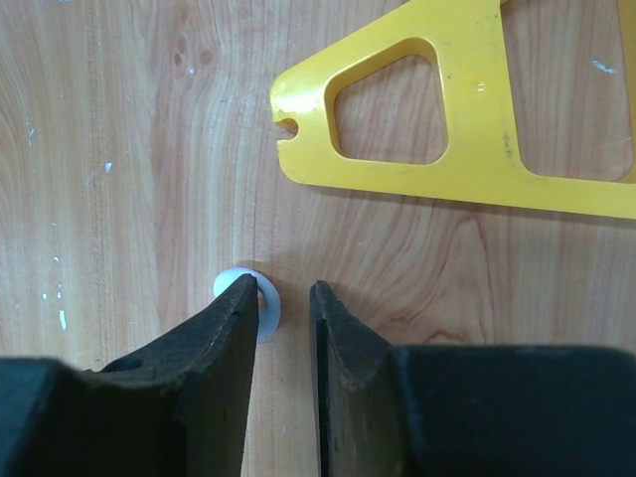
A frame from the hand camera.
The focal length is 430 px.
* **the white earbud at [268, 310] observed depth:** 155 mm
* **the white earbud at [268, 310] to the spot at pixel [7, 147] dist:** 134 mm
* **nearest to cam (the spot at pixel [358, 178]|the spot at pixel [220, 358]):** The spot at pixel [220, 358]
